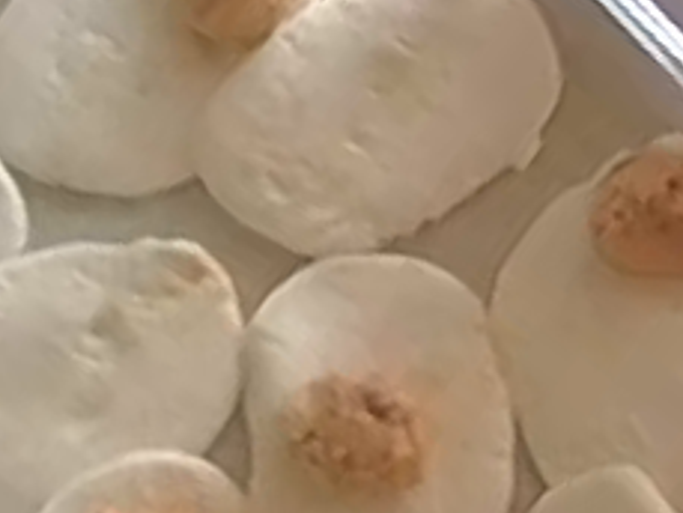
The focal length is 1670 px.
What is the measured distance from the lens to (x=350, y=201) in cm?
52.2

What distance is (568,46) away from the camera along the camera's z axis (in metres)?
0.537

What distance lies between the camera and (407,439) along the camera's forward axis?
482mm

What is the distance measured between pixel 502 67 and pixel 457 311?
0.266 ft

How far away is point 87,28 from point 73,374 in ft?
0.372

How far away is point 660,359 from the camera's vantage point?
503 mm

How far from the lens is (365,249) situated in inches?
20.51

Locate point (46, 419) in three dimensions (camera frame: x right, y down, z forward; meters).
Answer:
(-0.089, 0.049, 0.516)

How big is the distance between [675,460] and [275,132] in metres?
0.159

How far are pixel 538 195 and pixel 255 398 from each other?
0.108 meters

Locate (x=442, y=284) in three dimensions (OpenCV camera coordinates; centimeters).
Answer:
(3.1, 0.9, 51.4)

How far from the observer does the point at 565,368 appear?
0.506 m

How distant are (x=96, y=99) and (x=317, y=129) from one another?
7.4 centimetres

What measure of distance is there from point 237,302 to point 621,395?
122 mm

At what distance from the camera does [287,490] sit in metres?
0.504

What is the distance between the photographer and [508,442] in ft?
1.649

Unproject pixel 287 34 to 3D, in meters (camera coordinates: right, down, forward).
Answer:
(-0.017, -0.071, 0.532)

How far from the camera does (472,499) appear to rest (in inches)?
19.74
